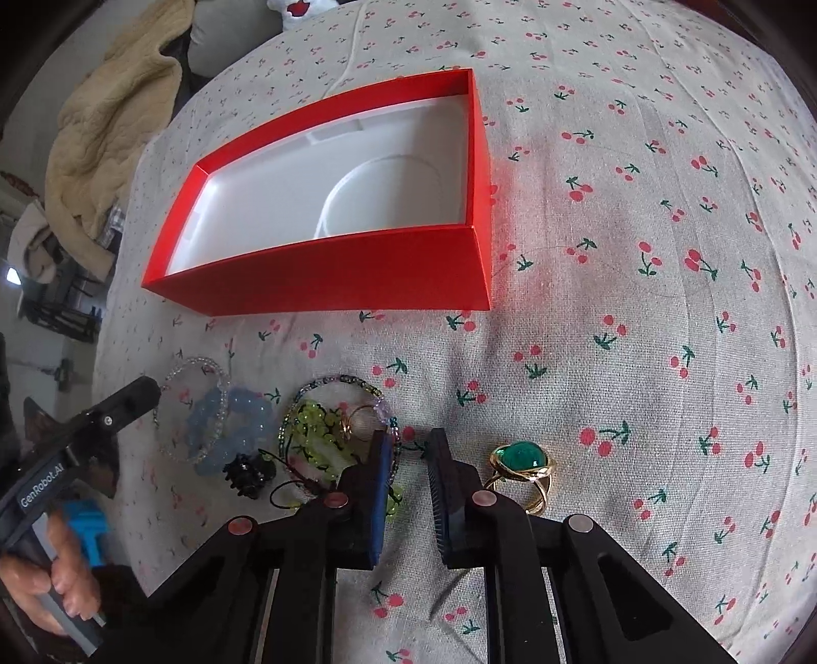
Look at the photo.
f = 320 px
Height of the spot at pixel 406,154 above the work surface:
3.2cm
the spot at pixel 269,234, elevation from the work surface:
3.3cm
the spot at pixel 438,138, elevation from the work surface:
3.5cm
